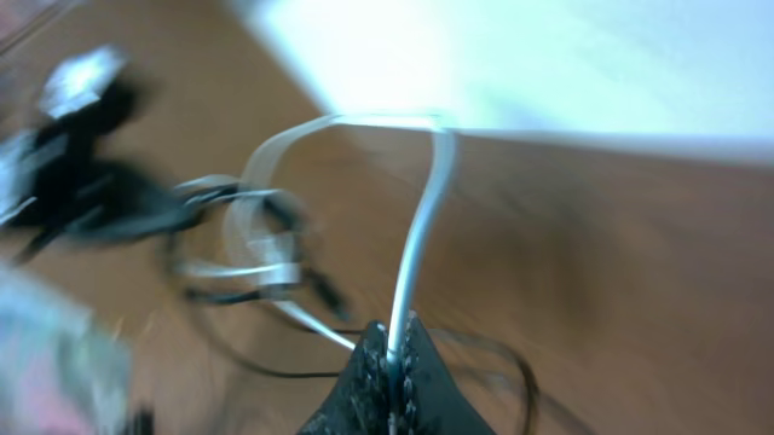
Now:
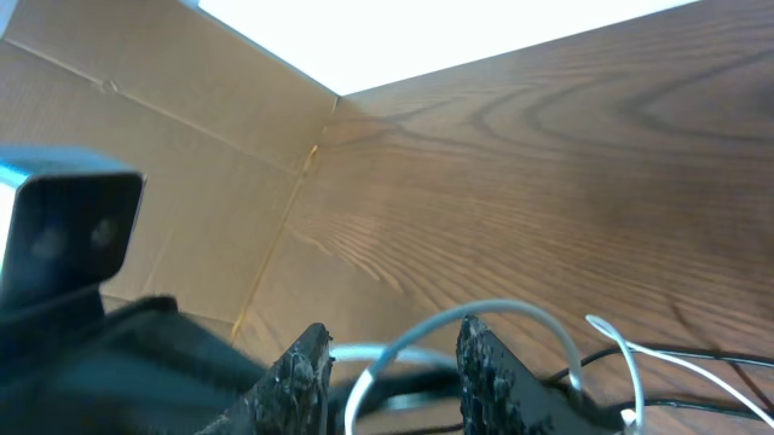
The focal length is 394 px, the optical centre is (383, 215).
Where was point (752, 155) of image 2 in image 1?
[552, 241]
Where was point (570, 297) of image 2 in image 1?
[428, 300]
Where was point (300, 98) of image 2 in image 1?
[315, 114]
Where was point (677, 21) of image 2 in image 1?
[559, 153]
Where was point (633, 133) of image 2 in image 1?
[507, 211]
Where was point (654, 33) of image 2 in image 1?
[545, 155]
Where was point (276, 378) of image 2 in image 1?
on the gripper
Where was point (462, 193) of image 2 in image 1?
[397, 220]
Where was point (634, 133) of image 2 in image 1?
[507, 211]
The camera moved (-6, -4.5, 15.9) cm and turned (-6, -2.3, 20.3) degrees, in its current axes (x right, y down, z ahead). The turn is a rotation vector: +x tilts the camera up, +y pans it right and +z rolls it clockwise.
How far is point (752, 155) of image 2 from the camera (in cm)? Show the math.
Match in image 1: (552, 241)
Lens distortion: small
With the camera's turn undone = (552, 241) rotated by (6, 2.3, -20.3) degrees = (563, 136)
Disparity in x = 563 - 752 = -189 px
Pixels from centre = 563 - 383 = 180 px
Depth = (focal length * move right - pixels from centre * move ahead) / disparity = (394 * (-6) - 180 * 15.9) / (-189) = (-2364 - 2862) / (-189) = -5226 / (-189) = 27.7 cm
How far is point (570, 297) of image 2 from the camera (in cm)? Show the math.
Match in image 1: (428, 300)
Lens distortion: small
With the camera's turn undone = (428, 300) rotated by (6, 2.3, -20.3) degrees = (462, 236)
Disparity in x = 462 - 570 = -108 px
Pixels from centre = 462 - 383 = 79 px
Depth = (focal length * move right - pixels from centre * move ahead) / disparity = (394 * (-6) - 79 * 15.9) / (-108) = (-2364 - 1256.1) / (-108) = -3620.1 / (-108) = 33.5 cm
